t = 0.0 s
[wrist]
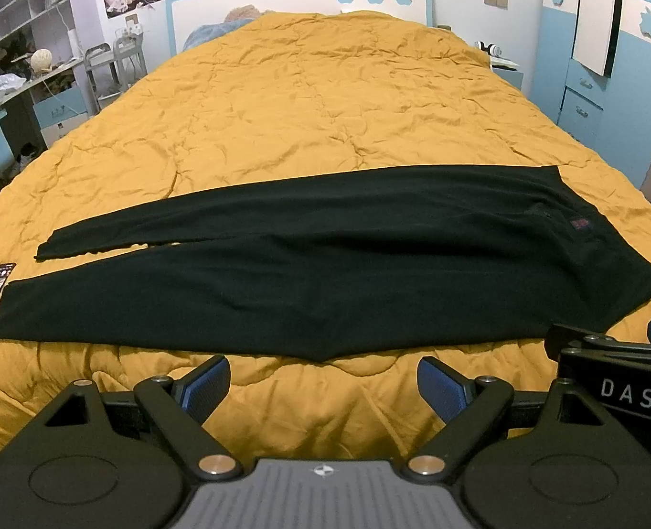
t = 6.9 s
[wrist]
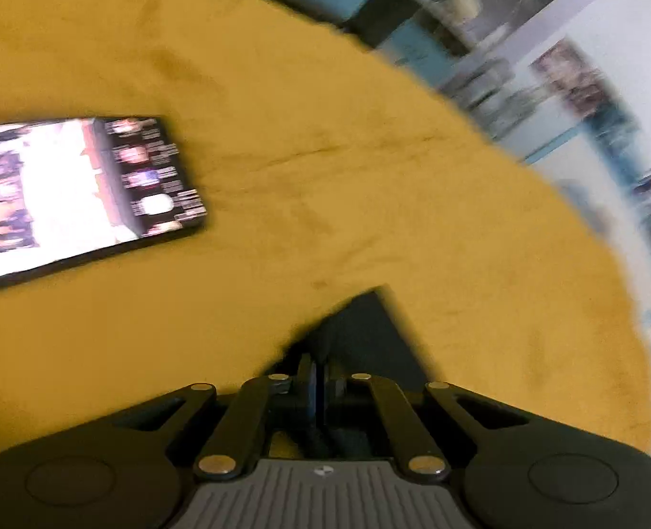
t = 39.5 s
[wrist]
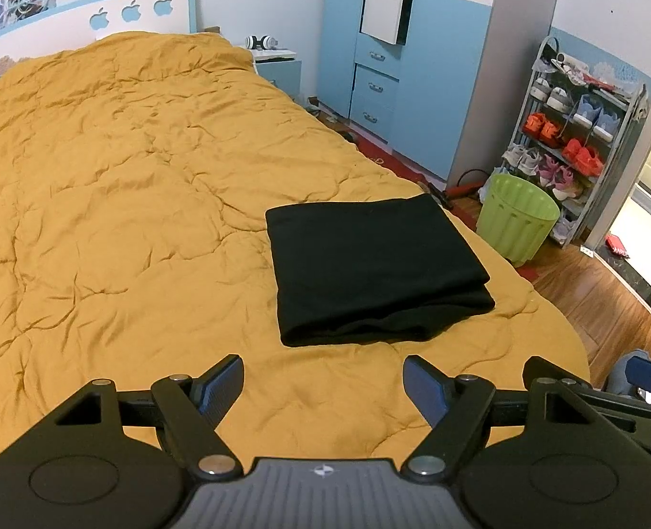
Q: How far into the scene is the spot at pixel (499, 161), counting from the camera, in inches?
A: roughly 65.7 inches
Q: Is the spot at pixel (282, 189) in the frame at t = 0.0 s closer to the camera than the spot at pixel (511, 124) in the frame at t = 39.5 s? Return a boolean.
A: true
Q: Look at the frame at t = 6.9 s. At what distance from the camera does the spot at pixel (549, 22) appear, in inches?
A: roughly 52.4 inches
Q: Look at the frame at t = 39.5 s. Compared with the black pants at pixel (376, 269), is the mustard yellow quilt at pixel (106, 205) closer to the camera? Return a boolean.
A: false
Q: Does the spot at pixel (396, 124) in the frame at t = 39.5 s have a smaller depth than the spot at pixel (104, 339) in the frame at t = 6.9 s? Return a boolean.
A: false
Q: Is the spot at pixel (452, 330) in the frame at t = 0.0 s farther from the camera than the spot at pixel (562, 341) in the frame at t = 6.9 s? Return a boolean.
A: false
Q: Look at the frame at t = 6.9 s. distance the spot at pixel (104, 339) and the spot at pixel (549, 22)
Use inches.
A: roughly 87.8 inches
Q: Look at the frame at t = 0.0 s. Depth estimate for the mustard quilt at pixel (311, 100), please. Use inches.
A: roughly 36.7 inches
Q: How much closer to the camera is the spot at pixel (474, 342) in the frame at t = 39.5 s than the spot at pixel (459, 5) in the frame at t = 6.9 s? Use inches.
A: 40.8 inches
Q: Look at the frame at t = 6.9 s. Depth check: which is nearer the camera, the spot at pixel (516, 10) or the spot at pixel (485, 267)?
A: the spot at pixel (485, 267)
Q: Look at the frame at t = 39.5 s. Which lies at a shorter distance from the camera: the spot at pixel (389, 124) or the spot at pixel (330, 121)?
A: the spot at pixel (389, 124)
